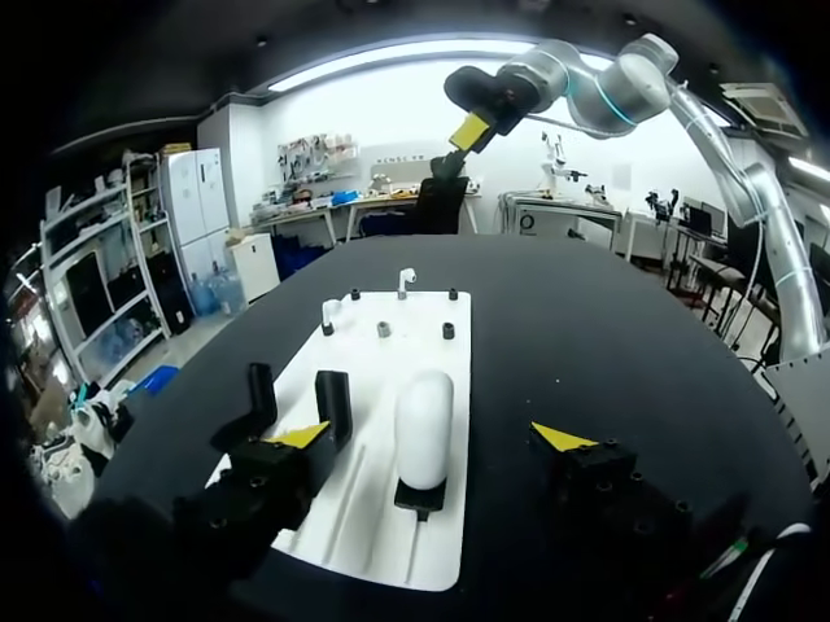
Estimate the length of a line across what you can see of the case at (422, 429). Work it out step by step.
Actual span ≈ 2.3 cm
Endpoints: (394, 428), (450, 431)
Apparent span = √((450 − 394)² + (431 − 428)²) = 56 px
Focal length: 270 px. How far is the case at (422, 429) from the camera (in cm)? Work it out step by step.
Depth = focal length × actual span ÷ apparent span = 270 × 2.3 ÷ 56 = 11.1 cm
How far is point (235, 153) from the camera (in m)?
2.216
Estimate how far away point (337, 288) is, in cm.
39.1
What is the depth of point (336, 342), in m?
0.249
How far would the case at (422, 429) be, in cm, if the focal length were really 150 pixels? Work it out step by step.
Depth = focal length × actual span ÷ apparent span = 150 × 2.3 ÷ 56 = 6.2 cm
